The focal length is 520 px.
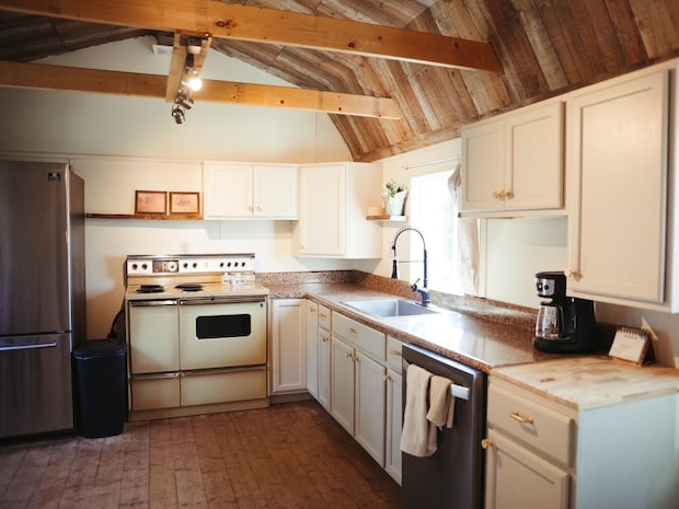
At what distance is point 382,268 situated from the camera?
4.64 m

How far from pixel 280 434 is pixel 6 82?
303 cm

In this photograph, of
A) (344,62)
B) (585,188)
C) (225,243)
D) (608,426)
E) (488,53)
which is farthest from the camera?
(225,243)

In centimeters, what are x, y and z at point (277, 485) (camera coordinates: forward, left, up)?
(307, 37, -136)

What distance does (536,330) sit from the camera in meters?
2.53

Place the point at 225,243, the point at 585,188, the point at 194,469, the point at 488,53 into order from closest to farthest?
the point at 585,188, the point at 488,53, the point at 194,469, the point at 225,243

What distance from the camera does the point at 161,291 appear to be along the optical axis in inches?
166

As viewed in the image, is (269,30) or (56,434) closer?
(269,30)

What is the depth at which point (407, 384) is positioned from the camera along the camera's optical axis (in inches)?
99.4

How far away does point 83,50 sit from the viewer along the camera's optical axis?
433 centimetres

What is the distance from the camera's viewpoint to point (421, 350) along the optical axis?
100.0 inches

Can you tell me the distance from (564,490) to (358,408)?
1.77 meters

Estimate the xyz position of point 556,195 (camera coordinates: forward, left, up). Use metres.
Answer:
(2.25, -0.94, 0.25)

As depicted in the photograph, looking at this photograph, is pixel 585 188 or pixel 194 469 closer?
pixel 585 188

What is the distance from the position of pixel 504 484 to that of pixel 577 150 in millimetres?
1364

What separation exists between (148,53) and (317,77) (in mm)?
1483

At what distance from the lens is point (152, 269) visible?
4.49 metres

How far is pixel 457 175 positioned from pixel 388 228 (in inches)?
51.2

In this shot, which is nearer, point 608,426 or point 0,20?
point 608,426

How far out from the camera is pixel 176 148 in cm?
463

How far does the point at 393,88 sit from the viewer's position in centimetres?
377

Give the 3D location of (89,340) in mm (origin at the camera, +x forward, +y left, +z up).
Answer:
(4085, 1969, -681)

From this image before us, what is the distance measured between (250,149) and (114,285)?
5.59 feet
